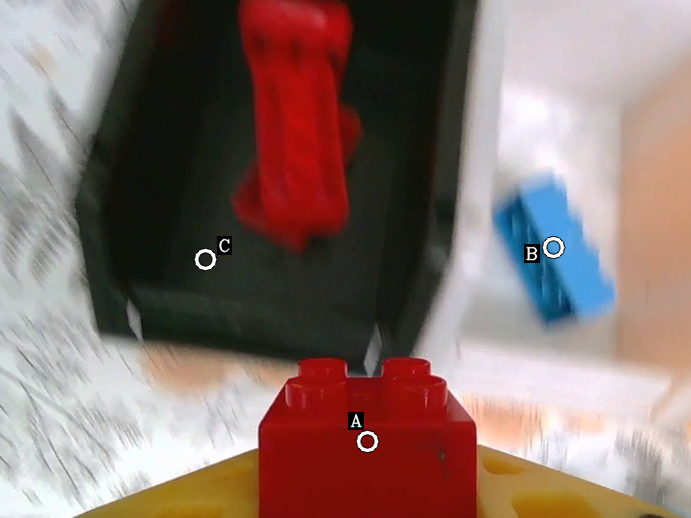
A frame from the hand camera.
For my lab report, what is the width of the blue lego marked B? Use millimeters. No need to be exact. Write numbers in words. Thirty-seven millimetres.
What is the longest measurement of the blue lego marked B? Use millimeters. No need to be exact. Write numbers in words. Sixty-three millimetres.
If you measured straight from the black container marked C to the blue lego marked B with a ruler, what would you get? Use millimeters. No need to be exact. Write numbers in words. One hundred fifty-six millimetres.
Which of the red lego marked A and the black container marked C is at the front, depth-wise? The red lego.
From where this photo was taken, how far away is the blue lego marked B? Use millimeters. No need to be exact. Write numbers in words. Two hundred nine millimetres.
